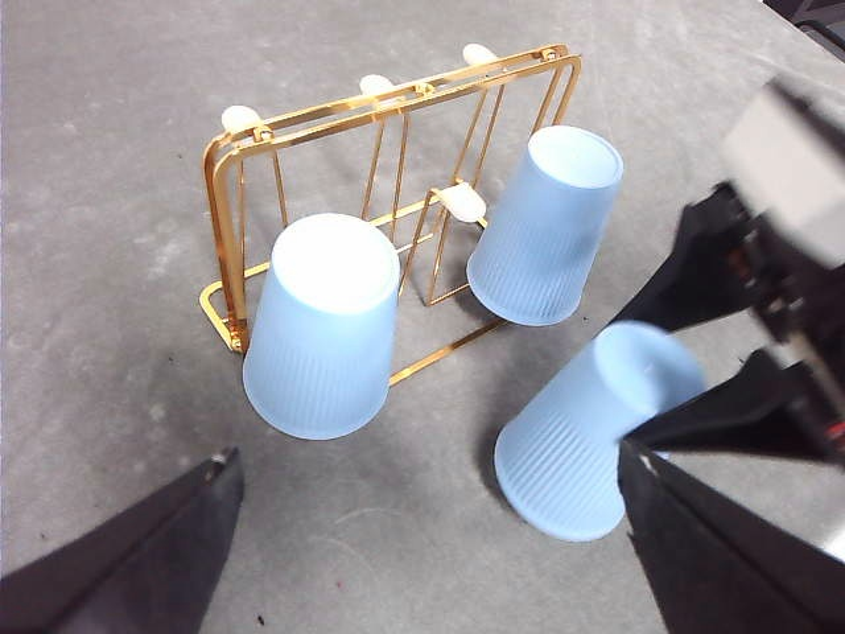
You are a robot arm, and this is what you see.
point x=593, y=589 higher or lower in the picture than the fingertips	lower
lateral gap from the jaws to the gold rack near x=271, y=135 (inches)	2.8 left
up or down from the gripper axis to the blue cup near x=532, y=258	down
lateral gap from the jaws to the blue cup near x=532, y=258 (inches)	2.4 right
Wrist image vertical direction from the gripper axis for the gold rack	up
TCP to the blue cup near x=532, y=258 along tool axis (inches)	9.9
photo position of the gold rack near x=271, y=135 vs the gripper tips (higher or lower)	higher
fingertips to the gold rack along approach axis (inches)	6.7
